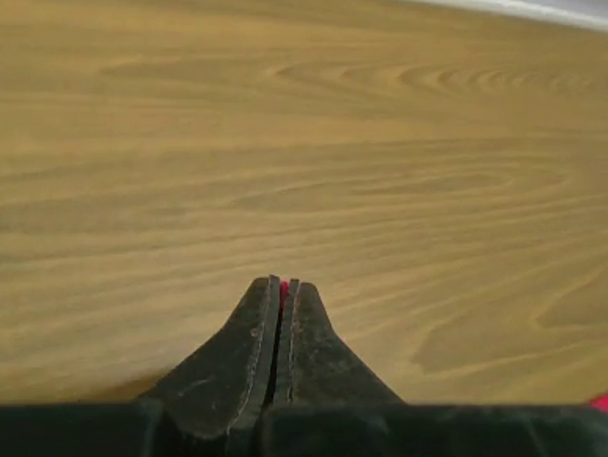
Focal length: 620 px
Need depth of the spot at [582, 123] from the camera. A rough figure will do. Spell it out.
forty-nine centimetres
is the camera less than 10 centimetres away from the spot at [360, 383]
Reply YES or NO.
YES
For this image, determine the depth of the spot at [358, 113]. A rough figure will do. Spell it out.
thirty-seven centimetres
